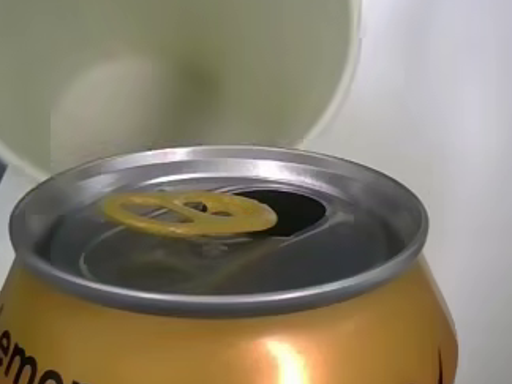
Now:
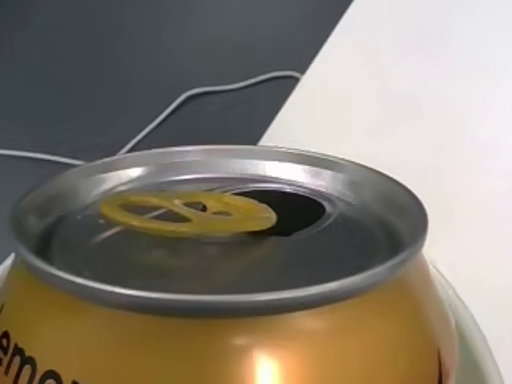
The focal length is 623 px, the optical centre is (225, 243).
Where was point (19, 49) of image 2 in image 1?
out of view
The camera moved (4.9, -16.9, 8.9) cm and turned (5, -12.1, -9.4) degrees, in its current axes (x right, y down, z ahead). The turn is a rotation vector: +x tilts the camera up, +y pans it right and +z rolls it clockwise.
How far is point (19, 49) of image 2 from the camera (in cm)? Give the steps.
In image 1: out of view, so can't triangulate
Estimated depth ≈ 143.3 cm
